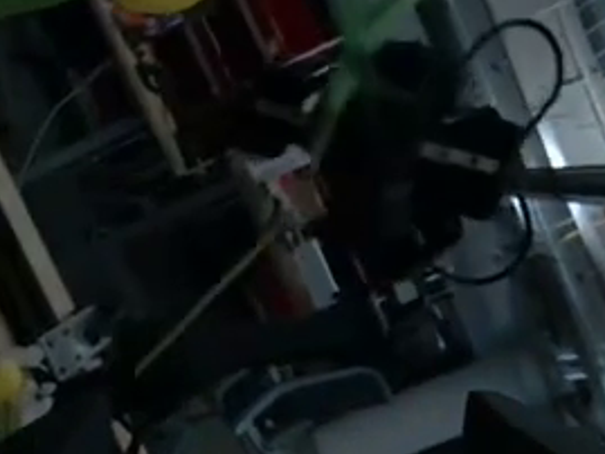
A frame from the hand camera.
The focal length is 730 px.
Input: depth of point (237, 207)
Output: 3.07 meters
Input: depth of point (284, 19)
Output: 4.19 meters
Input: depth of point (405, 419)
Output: 5.19 meters
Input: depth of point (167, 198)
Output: 3.08 meters
